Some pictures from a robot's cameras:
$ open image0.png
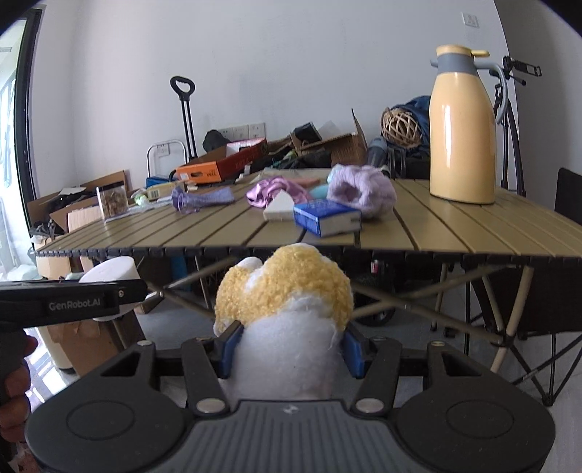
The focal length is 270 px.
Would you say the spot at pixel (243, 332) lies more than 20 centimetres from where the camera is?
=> no
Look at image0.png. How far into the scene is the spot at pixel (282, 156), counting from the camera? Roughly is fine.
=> around 93 centimetres
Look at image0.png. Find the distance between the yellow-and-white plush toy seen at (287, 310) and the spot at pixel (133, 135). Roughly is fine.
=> around 181 centimetres
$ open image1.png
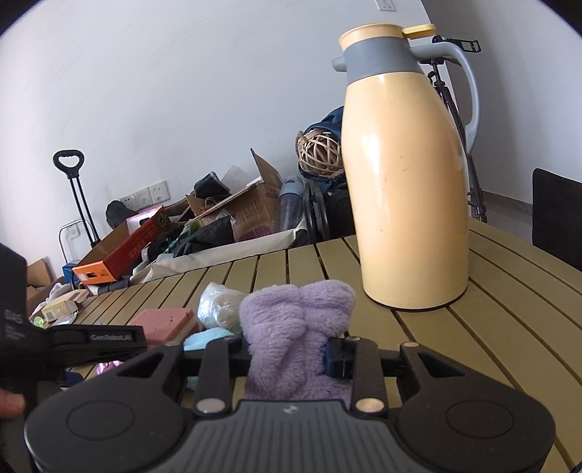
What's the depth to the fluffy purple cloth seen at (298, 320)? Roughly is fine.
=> around 11 centimetres
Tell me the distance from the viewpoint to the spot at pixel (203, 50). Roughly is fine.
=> around 85 centimetres
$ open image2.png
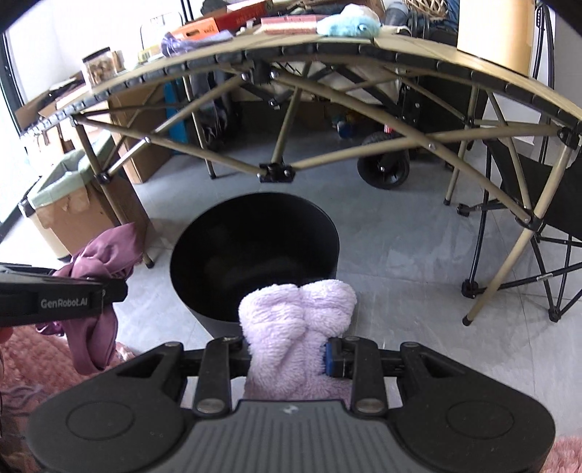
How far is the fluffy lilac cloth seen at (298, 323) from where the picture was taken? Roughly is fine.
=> around 11 centimetres
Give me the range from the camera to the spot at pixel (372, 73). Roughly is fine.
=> around 59 centimetres
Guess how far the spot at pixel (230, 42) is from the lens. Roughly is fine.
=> around 30 centimetres
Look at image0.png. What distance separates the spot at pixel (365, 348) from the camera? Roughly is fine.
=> around 10 centimetres
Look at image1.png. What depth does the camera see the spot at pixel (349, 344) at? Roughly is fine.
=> around 10 centimetres
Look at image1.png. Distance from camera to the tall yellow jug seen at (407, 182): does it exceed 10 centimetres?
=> yes
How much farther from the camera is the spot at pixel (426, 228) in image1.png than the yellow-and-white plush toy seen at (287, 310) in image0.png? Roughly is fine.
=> 12 centimetres
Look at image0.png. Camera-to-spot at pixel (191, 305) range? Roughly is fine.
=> around 43 centimetres
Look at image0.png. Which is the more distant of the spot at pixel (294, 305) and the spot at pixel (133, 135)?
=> the spot at pixel (133, 135)
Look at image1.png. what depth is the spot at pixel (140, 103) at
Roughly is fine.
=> around 92 centimetres
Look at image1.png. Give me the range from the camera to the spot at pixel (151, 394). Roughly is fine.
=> around 6 centimetres
